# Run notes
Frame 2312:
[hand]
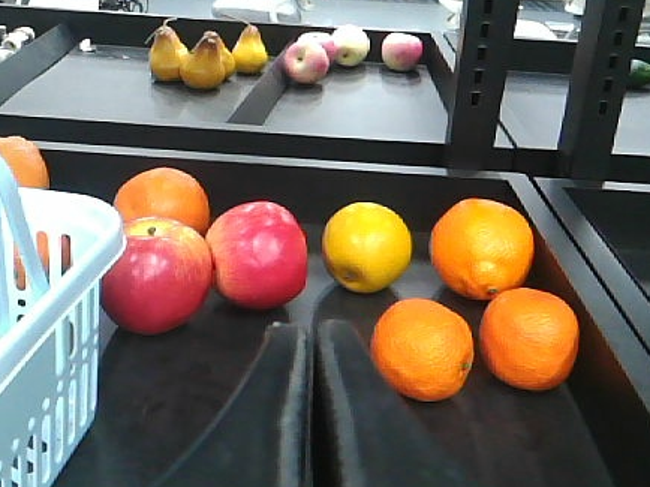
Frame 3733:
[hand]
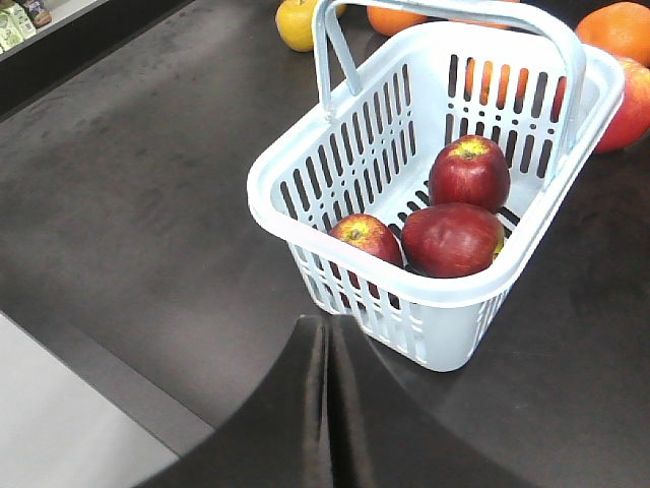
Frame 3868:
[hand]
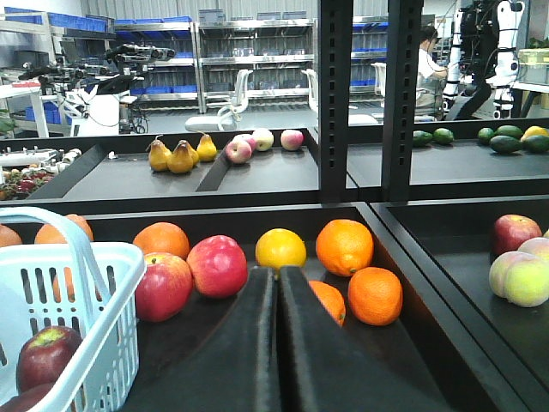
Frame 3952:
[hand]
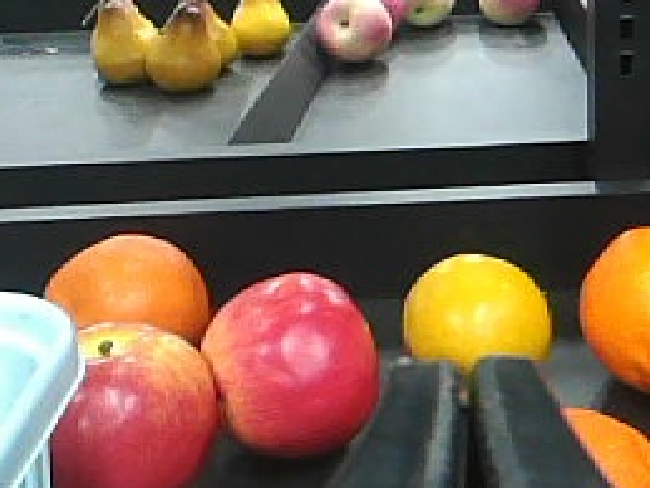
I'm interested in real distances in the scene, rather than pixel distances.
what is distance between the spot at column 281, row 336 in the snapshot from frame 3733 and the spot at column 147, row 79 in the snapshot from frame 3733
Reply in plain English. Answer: The spot at column 147, row 79 in the snapshot from frame 3733 lies at a distance from the spot at column 281, row 336 in the snapshot from frame 3733 of about 54.7 cm.
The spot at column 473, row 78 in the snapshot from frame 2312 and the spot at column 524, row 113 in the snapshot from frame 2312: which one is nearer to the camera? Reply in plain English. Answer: The nearer to the camera, of the spot at column 473, row 78 in the snapshot from frame 2312 and the spot at column 524, row 113 in the snapshot from frame 2312, is the spot at column 473, row 78 in the snapshot from frame 2312.
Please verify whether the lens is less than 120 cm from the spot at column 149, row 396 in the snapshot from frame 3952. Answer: Yes.
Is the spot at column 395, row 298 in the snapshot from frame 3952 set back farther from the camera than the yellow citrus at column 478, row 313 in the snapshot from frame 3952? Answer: Yes.
